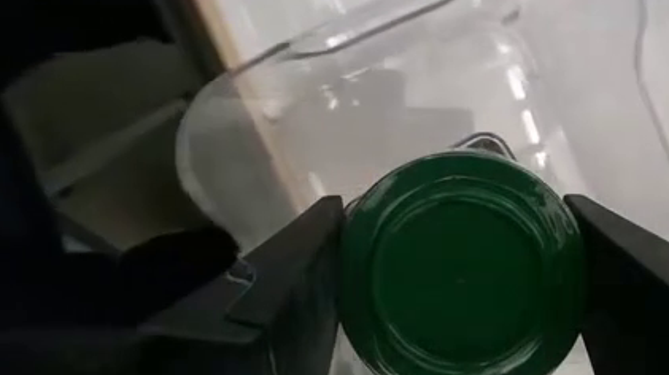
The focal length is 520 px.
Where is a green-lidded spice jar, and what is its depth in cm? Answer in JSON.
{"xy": [461, 269], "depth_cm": 8.8}
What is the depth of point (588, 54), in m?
0.292
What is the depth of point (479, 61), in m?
0.285
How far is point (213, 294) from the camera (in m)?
0.066
